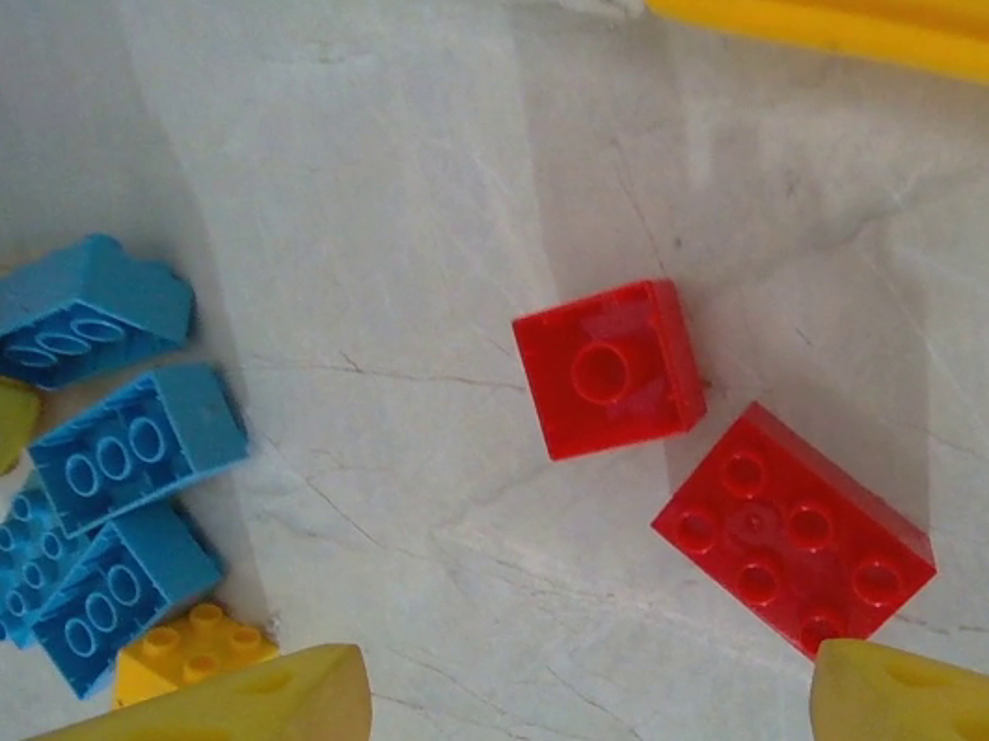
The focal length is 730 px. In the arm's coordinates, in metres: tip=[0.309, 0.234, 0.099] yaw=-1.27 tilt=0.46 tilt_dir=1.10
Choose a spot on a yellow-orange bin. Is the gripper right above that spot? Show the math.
Yellow-orange bin: at (921, 12)
Spot straight below the gripper: (687, 533)
Error right in the image ≈ 0.039 m
Error up in the image ≈ 0.091 m
Image right, in the arm's axes = (cos(yaw), sin(yaw)) = (cos(-1.27), sin(-1.27)) = (0.296, -0.955)
Image up, in the arm's axes = (-sin(yaw), cos(yaw)) = (0.955, 0.296)
Move = error right · image right + error up · image up = 0.039 · (0.296, -0.955) + 0.091 · (0.955, 0.296) = (0.098, -0.010) m
New position = tip + move = (0.309, 0.234) + (0.098, -0.010) = (0.407, 0.224) m
Distance to move = √(0.098² + (-0.010)²) = 0.099 m
Lined up (within 0.02 m)? 0.099 ≥ 0.02, so no
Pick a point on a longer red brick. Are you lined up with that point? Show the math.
Longer red brick: at (794, 527)
Spot straight below the gripper: (687, 533)
Error right in the image ≈ 0.021 m
Error up in the image ≈ 0.003 m
Image right, in the arm's axes = (cos(yaw), sin(yaw)) = (cos(-1.27), sin(-1.27)) = (0.296, -0.955)
Image up, in the arm's axes = (-sin(yaw), cos(yaw)) = (0.955, 0.296)
Move = error right · image right + error up · image up = 0.021 · (0.296, -0.955) + 0.003 · (0.955, 0.296) = (0.009, -0.019) m
New position = tip + move = (0.309, 0.234) + (0.009, -0.019) = (0.318, 0.215) m
Distance to move = √(0.009² + (-0.019)²) = 0.021 m
Lined up (within 0.02 m)? 0.021 ≥ 0.02, so no
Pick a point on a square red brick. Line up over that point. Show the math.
Square red brick: at (609, 369)
Spot straight below the gripper: (687, 533)
Error right in the image ≈ -0.017 m
Error up in the image ≈ 0.033 m
Image right, in the arm's axes = (cos(yaw), sin(yaw)) = (cos(-1.27), sin(-1.27)) = (0.296, -0.955)
Image up, in the arm's axes = (-sin(yaw), cos(yaw)) = (0.955, 0.296)
Move = error right · image right + error up · image up = -0.017 · (0.296, -0.955) + 0.033 · (0.955, 0.296) = (0.026, 0.026) m
New position = tip + move = (0.309, 0.234) + (0.026, 0.026) = (0.335, 0.260) m
Distance to move = √(0.026² + 0.026²) = 0.037 m
Lined up already (within 0.02 m)? 0.037 ≥ 0.02, so no
